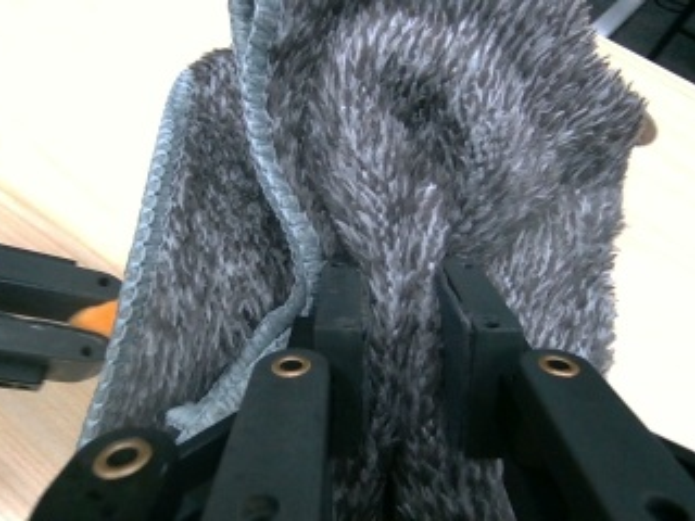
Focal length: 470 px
Q1. Give me the range from the camera to the spot at (196, 439). In meters, please. Digits only.
A1. 0.066

Q2. How long would a straight line from the spot at (120, 183) to the spot at (348, 370) be in meters? Digits only.
A2. 0.207

Q3. Find the distance between the spot at (222, 92) and the camera. In meters, please. Digits only.
A3. 0.111

Q4. How far is the spot at (459, 90) located from the spot at (226, 83) in meters? Digits only.
A4. 0.054

Q5. Camera-to-spot at (459, 90) range in meters? Digits only.
A5. 0.109

